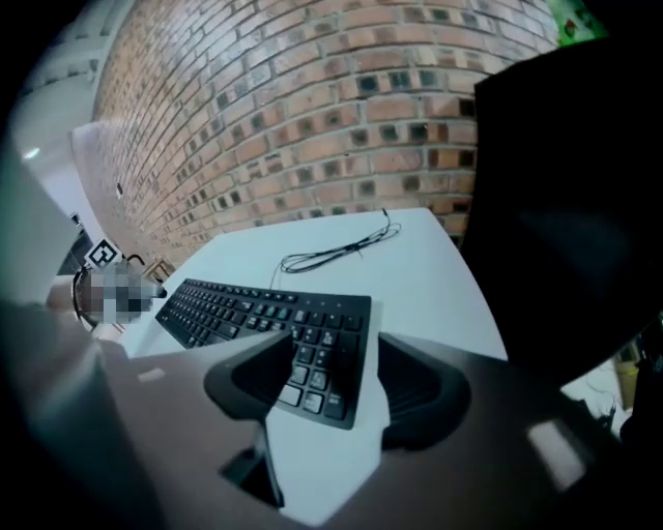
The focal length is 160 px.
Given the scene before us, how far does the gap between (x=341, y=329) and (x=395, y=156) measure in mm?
372

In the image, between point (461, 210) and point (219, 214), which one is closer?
point (461, 210)

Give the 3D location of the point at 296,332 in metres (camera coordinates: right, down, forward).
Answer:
(-0.037, 0.076, 0.149)

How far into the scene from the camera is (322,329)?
147mm

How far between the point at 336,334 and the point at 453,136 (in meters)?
0.446

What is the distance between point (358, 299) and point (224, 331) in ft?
0.569

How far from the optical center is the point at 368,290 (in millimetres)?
204

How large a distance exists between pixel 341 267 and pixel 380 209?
0.237m

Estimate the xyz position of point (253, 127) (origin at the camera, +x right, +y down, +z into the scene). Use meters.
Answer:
(-0.213, -0.351, 0.316)

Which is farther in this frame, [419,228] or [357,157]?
[357,157]

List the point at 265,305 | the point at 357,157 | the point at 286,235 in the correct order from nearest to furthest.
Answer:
1. the point at 265,305
2. the point at 357,157
3. the point at 286,235

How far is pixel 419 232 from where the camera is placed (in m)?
0.283

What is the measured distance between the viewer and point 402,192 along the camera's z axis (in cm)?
35.6

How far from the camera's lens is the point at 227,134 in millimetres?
331

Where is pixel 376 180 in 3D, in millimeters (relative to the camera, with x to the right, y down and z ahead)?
(107, -194, 354)

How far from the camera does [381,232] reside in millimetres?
311

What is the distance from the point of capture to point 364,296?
0.553 feet

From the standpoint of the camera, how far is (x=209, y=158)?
38.7cm

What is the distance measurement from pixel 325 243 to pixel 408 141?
29.8 cm

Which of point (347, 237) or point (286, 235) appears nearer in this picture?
point (347, 237)

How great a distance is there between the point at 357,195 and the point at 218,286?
37.8 cm

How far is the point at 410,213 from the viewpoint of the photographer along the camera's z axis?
1.161 feet

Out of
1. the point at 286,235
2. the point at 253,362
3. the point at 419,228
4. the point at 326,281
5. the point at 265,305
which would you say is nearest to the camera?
the point at 253,362
